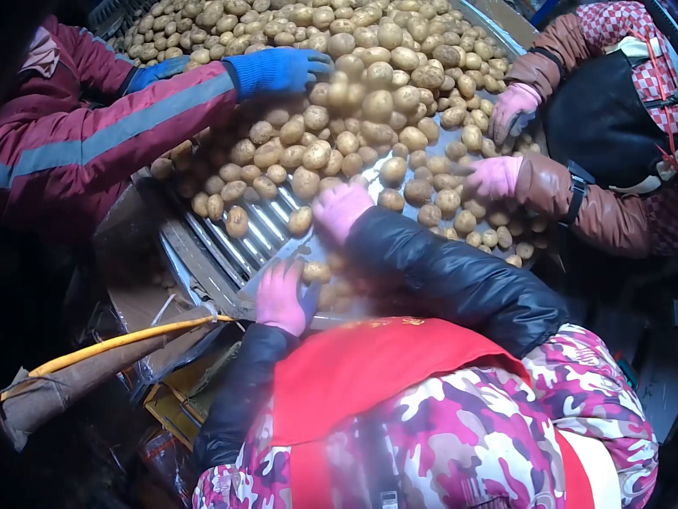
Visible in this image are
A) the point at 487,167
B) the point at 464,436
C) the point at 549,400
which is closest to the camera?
the point at 464,436

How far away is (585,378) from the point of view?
115mm

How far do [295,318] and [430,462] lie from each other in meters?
0.334

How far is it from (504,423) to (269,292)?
38.6 centimetres

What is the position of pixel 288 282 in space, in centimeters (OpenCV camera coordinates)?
(-8.6, 4.7, 43.6)

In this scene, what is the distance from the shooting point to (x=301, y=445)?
15.2cm

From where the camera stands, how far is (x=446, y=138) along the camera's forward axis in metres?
0.524

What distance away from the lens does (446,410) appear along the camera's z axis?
0.435 feet

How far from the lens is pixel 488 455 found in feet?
0.307

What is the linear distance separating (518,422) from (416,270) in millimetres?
242

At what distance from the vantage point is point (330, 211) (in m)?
0.411

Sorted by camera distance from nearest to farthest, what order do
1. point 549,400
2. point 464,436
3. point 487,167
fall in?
point 464,436 < point 549,400 < point 487,167

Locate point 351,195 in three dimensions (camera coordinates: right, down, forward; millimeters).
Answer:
(18, -91, 399)

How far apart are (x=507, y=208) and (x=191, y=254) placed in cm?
65.8

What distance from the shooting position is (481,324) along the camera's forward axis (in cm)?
24.4

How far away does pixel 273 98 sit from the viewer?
1.343 feet

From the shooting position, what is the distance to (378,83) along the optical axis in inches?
15.41

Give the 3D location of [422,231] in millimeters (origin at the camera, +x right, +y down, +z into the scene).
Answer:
(109, -30, 331)

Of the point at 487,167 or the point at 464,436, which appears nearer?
the point at 464,436

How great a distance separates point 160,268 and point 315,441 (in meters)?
0.784

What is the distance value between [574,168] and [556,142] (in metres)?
0.132

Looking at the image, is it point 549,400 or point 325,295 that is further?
point 325,295
